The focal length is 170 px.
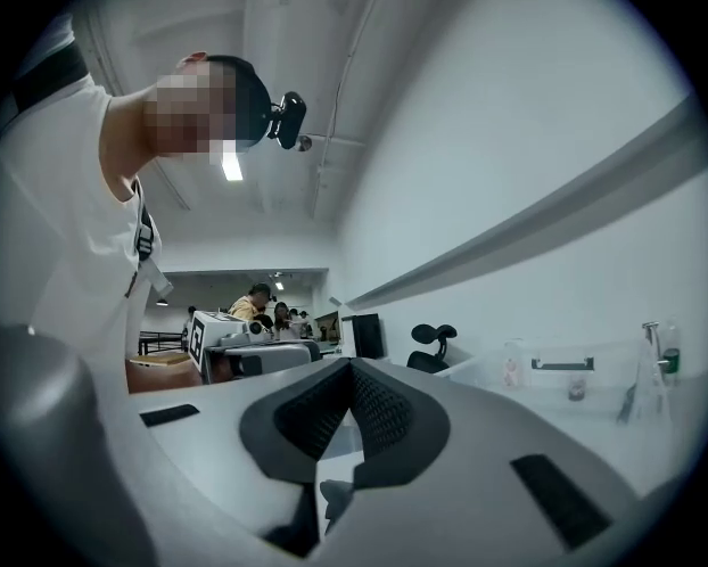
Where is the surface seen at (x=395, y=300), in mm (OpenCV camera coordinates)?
(402, 161, 1643)

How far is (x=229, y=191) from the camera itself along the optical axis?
232.7 centimetres

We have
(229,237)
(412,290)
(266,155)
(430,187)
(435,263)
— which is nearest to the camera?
(430,187)

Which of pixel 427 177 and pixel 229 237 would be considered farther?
pixel 229 237

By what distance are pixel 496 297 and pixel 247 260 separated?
3.181 m

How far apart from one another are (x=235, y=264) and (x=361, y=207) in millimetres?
2255

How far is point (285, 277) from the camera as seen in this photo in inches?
206.81

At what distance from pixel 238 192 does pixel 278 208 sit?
0.772 meters

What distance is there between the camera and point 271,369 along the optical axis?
140 millimetres

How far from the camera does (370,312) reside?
87.28 inches

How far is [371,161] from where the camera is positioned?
1.564 m

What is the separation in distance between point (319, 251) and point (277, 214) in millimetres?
1071

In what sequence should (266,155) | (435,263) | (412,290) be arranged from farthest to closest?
(266,155) → (412,290) → (435,263)

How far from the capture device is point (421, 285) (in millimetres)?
1272

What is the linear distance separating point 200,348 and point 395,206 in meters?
1.403

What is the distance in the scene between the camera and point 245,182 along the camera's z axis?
2209mm

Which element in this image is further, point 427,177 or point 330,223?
point 330,223

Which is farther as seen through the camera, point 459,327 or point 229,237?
point 229,237

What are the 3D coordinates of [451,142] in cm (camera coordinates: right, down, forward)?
(51.7, -73.8, 68.2)

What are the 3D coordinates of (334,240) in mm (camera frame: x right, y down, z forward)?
(-372, -796, 3134)

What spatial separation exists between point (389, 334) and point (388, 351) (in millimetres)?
204

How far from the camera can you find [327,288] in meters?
3.185

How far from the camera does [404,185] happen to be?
1.126 meters
